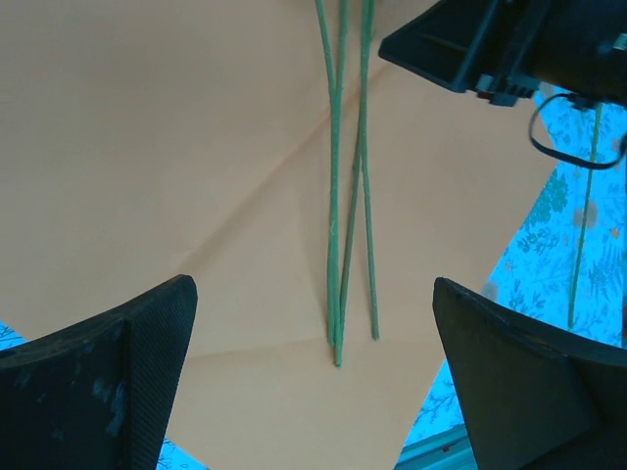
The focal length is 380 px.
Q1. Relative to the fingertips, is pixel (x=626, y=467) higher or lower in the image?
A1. Lower.

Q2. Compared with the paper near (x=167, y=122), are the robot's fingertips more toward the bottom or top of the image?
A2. Bottom.

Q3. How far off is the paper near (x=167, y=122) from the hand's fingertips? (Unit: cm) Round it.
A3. About 19 cm.

